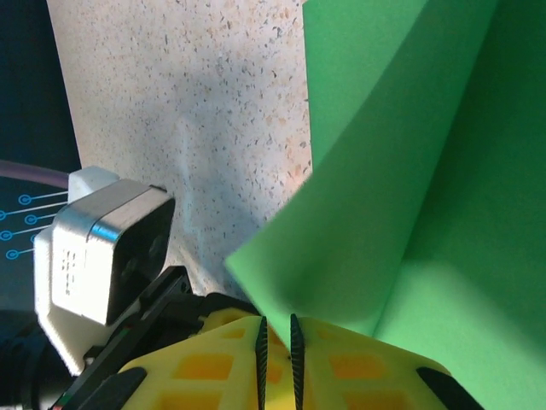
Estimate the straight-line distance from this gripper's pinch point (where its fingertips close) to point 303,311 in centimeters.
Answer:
1.0

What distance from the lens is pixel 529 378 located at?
87 mm

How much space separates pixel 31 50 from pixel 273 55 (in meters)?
0.533

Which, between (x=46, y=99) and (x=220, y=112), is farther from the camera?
(x=46, y=99)

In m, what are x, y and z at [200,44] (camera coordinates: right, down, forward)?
(-0.039, -0.087, 0.176)

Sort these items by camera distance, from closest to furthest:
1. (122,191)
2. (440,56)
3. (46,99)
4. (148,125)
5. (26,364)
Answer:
(440,56)
(122,191)
(26,364)
(148,125)
(46,99)

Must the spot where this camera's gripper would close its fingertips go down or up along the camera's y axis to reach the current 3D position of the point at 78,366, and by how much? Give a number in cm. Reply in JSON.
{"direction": "down", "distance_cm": 2.9}

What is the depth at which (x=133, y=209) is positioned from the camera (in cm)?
11.7

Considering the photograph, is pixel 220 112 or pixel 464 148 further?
pixel 220 112

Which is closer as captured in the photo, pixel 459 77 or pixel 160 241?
pixel 459 77

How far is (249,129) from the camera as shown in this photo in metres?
0.158

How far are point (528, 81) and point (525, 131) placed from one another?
11 millimetres

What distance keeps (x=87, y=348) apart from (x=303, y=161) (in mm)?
118

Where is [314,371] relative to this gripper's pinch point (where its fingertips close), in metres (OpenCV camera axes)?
(0.006, -0.004, -0.031)

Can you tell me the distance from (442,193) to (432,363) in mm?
49

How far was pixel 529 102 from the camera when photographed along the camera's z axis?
7.4 centimetres

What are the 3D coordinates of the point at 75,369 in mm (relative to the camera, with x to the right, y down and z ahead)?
(-81, 66, 135)

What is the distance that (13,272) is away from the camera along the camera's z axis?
0.576m

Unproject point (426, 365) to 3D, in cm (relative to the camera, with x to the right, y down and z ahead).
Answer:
(2.9, 3.0, 6.3)

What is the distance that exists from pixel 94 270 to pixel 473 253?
114mm

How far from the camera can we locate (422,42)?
0.244 ft

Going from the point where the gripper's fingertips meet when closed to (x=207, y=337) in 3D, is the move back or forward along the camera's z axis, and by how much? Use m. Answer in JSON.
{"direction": "back", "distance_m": 0.018}

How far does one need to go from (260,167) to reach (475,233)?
0.096 metres

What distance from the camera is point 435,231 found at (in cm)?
9.8

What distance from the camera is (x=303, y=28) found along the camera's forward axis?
119mm

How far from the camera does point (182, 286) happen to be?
0.648ft

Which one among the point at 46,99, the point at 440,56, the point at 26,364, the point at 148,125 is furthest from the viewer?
the point at 46,99
